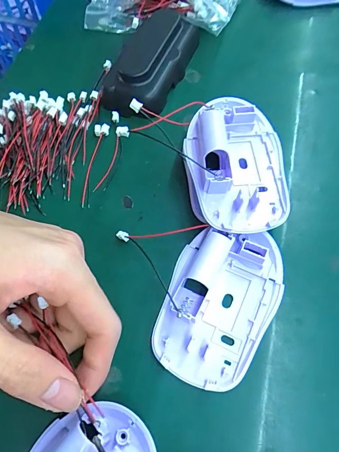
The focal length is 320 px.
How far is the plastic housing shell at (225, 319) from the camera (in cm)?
18.1
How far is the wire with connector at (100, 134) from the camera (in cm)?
23.3
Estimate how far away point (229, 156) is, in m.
0.19
